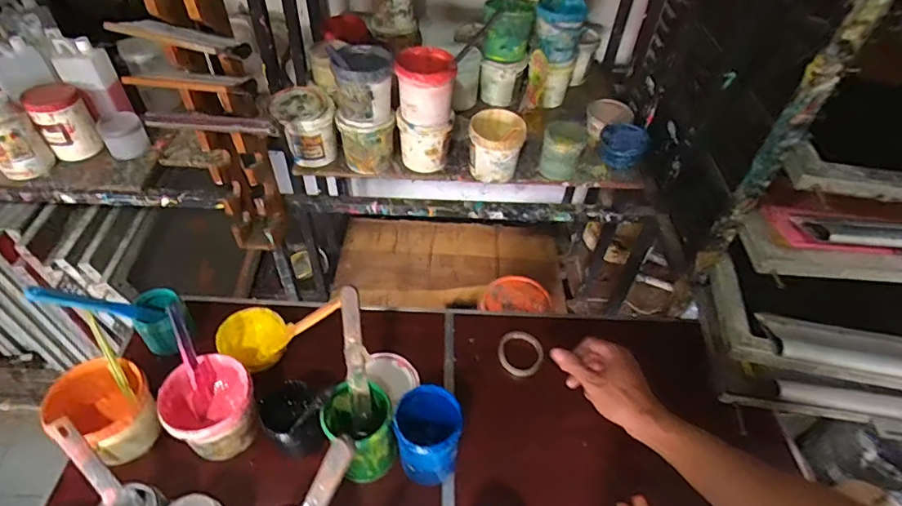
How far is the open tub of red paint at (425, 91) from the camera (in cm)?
107.1
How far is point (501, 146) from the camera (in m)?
1.065
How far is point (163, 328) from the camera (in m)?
0.846
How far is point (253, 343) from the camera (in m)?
0.847
